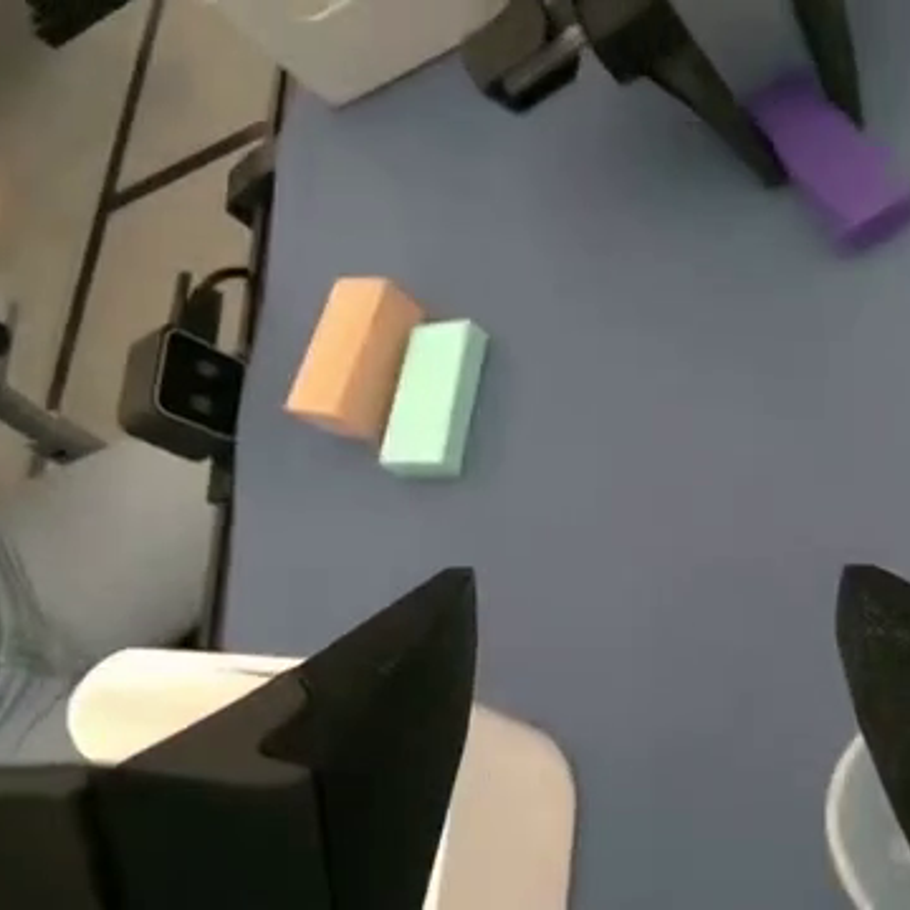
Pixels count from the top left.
1. Please estimate the fingertips' distance from the purple block at pixel (837,165). Answer in a sentence.
The separation between the fingertips and the purple block at pixel (837,165) measures 0.209 m.
2. So if I just push forward from here, do I pass within 0.05 m of the salmon-orange bar at pixel (345,388)? Answer yes or no.
No
3. For this frame, decide whether the end effector is aligned with the small mint-green cube block at pixel (428,428) to within 0.05 m. Answer yes or no.
No
4. How far does the hand need to go straight ahead to be even with the salmon-orange bar at pixel (345,388)? Answer in a sentence.
Along the gripper's pointing direction, the salmon-orange bar at pixel (345,388) lies ahead of the fingertips by 0.213 m.
